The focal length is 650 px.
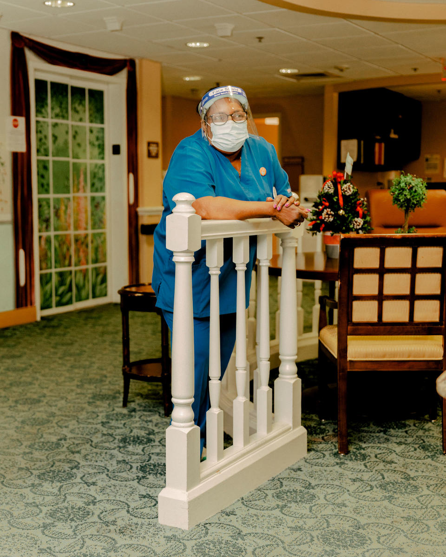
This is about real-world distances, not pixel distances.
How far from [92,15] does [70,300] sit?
2.77m

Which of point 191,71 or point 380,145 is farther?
point 380,145

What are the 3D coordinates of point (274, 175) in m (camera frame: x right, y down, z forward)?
(0.22, -0.44, 2.78)

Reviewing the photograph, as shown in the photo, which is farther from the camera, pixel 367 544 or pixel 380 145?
pixel 380 145

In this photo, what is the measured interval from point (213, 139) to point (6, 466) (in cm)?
159

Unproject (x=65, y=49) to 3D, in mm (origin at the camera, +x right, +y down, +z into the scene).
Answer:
(-1534, -2230, 6289)

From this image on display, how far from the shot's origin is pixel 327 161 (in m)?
9.45

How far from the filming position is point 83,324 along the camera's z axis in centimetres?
581

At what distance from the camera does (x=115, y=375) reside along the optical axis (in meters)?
4.11

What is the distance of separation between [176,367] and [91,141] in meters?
5.15

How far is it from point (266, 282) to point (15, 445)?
1375 mm

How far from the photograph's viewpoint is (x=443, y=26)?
580 cm

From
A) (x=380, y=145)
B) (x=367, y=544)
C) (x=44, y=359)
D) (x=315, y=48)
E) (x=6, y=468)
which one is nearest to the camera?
(x=367, y=544)

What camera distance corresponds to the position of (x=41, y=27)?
18.5ft

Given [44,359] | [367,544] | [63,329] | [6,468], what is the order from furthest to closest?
[63,329] > [44,359] > [6,468] > [367,544]

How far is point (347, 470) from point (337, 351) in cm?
49

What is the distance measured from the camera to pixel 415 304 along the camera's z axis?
2.71 meters

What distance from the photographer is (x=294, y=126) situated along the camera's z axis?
34.9ft

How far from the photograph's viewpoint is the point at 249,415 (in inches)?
121

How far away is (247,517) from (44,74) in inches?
201

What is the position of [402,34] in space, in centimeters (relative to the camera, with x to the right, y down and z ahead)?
(168, -230, 608)

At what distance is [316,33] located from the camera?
19.8 feet

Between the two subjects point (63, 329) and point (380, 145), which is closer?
point (63, 329)
